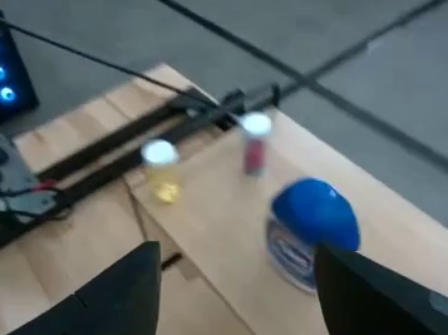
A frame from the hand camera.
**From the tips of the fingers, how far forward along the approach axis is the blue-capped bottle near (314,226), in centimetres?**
15.0 cm

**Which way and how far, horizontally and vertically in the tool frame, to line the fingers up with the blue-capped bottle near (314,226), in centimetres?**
Right by 5.8 cm; down by 5.9 cm

